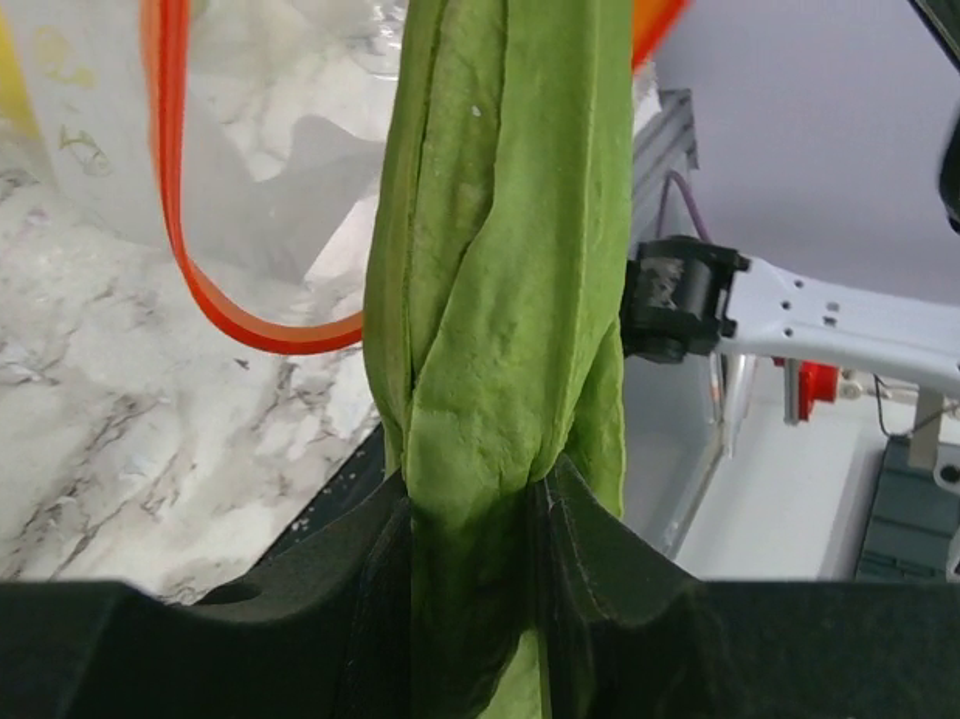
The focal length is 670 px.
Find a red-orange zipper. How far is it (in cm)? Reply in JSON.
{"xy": [169, 140], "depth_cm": 27.7}
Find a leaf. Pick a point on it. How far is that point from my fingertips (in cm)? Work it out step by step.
Where the fingertips would meet: pixel (483, 464), depth ≈ 14.9 cm
Leaf: pixel (504, 310), depth ≈ 11.2 cm
Forward = object depth − fingertip depth = 11.2 − 14.9 = -3.7 cm
Right of the fingertips ≈ 0.5 cm
Down from the fingertips ≈ -3.0 cm
Straight-line distance = √(forward² + right² + down²) = √((-3.7)² + 0.5² + (-3.0)²) = 4.8 cm
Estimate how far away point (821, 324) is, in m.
0.449
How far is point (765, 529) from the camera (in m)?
2.470
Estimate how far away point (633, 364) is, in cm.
72.0
